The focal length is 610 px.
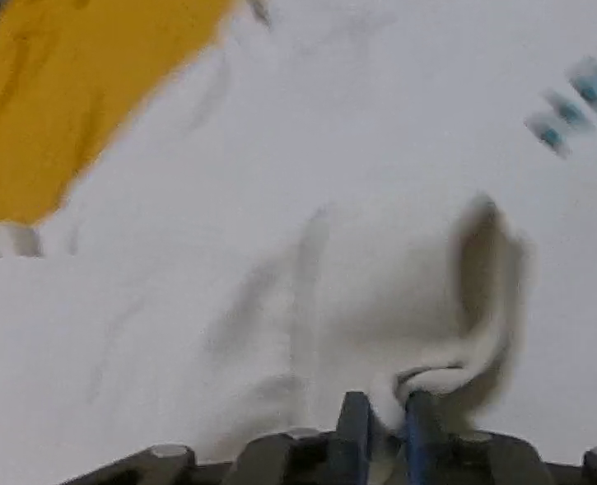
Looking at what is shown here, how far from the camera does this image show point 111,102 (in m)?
0.45

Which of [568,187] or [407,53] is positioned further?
[407,53]

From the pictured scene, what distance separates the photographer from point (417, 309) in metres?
0.15

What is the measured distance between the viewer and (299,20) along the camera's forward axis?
32.0 cm

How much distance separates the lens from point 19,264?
312 mm

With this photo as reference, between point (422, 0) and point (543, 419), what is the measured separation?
0.20m

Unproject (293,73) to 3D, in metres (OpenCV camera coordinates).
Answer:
(-0.004, -0.083, 0.296)

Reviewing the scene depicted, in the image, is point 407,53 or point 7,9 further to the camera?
point 7,9

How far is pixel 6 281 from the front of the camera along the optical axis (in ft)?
1.02

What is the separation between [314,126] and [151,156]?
0.401 ft

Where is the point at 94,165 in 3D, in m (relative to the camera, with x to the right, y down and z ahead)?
(-0.138, -0.052, 0.395)

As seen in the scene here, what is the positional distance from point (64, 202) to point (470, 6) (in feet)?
0.96

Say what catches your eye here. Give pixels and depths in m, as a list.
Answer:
- white shirt [314,136]: 0.259 m

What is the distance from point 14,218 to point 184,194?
0.24 metres

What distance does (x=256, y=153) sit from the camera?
0.28 meters

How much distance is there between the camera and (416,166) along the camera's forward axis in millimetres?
210

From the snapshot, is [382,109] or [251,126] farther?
[251,126]

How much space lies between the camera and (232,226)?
0.859 feet
